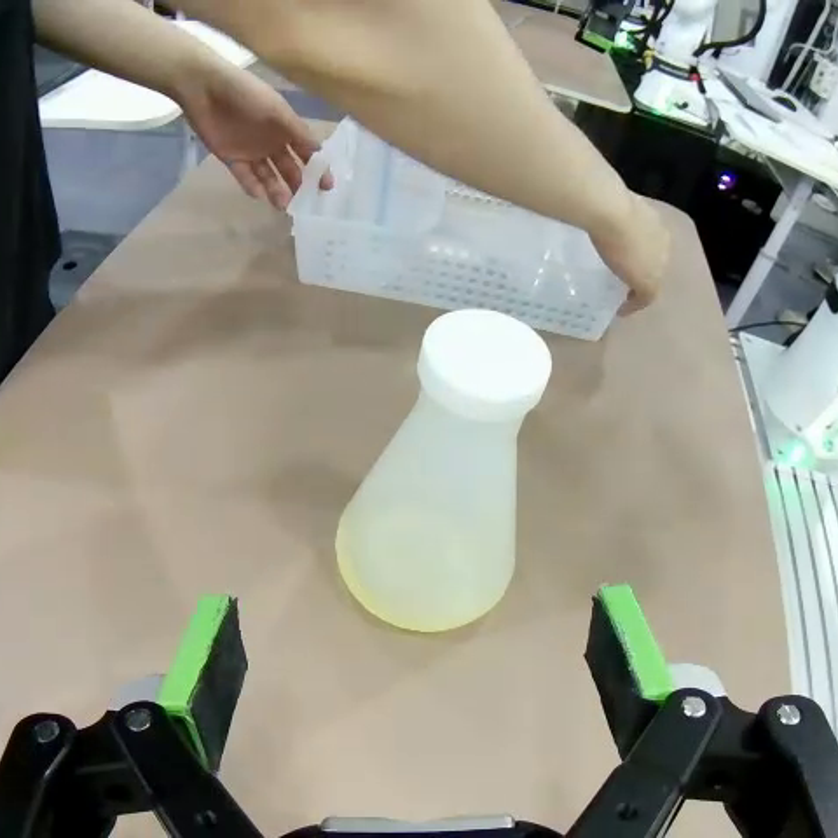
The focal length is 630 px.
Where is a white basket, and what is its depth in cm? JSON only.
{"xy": [480, 266], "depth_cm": 48.6}
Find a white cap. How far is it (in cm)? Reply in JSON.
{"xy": [484, 365], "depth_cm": 23.9}
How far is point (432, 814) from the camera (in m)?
0.274
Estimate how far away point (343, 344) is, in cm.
48.4
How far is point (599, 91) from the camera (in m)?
1.469
